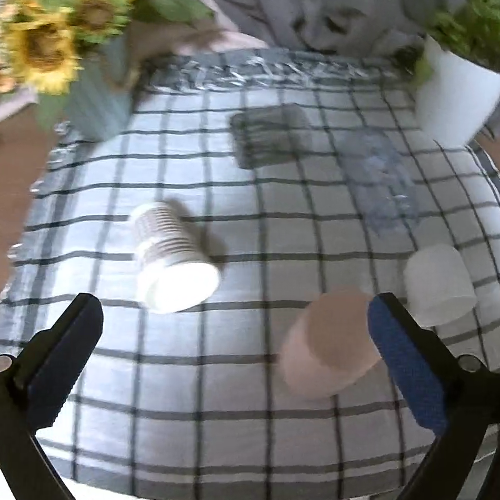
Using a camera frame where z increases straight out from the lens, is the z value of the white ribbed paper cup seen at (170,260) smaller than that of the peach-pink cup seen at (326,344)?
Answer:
no
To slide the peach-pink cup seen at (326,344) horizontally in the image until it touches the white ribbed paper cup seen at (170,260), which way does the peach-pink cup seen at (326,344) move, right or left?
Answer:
left
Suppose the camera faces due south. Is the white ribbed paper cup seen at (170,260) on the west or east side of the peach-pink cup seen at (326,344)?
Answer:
east
